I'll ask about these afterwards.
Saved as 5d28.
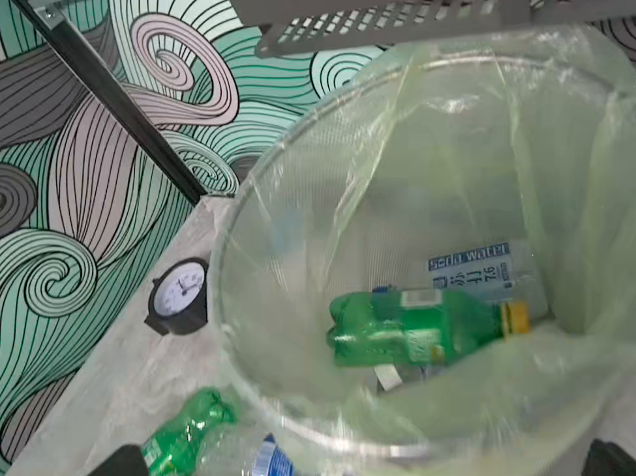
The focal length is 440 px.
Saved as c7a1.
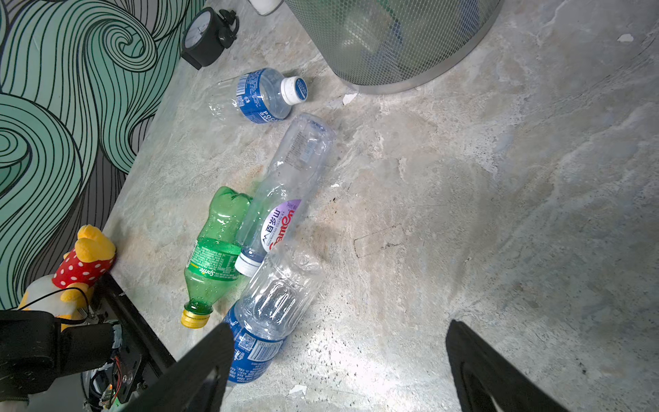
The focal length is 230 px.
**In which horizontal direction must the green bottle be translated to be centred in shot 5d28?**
left

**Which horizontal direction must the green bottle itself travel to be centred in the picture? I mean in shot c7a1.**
right

